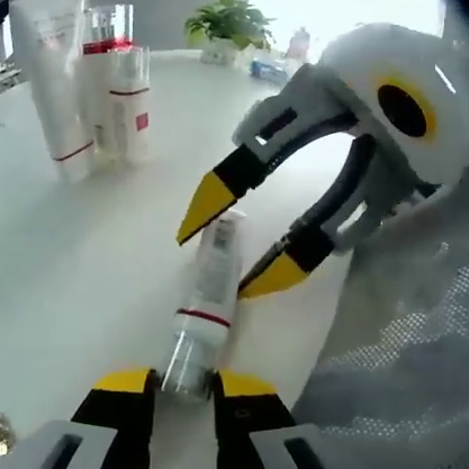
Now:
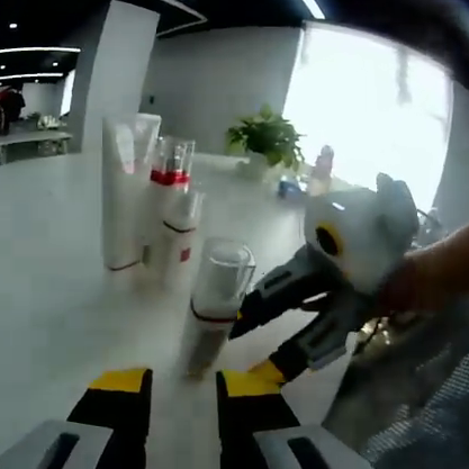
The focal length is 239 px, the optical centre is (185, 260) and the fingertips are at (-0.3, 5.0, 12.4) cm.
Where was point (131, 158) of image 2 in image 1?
[53, 33]
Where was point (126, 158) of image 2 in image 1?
[48, 34]
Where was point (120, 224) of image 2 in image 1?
[57, 104]
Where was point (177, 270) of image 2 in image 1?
[136, 140]
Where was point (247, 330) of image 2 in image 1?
[236, 200]
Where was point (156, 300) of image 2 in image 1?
[119, 180]
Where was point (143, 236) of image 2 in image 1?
[91, 117]
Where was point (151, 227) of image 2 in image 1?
[99, 105]
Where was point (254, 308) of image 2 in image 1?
[241, 169]
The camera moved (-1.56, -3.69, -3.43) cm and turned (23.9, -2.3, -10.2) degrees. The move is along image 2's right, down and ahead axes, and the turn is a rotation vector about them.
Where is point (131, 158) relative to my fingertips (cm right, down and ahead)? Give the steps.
Match in image 1: (53, 33)
Lens distortion: too large to triangulate
Estimated depth ≈ 18.7 cm
Right of the camera ≈ -4.6 cm
Down from the camera ≈ -8.7 cm
From the fingertips = (right, down, depth) - fingertips = (-4.6, -8.7, 18.7) - (-0.3, 5.0, 12.4) = (-4.3, -13.7, 6.3) cm
Would closing now pinch that exact spot? no
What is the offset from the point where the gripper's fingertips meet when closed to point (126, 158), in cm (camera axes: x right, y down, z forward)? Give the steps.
Match in image 1: (48, 34)
Lens distortion: too large to triangulate
Estimated depth ≈ 18.4 cm
Right of the camera ≈ -4.9 cm
Down from the camera ≈ -8.6 cm
From the fingertips = (right, down, depth) - fingertips = (-4.9, -8.6, 18.4) - (-0.3, 5.0, 12.4) = (-4.6, -13.6, 6.0) cm
Would closing now pinch that exact spot? no
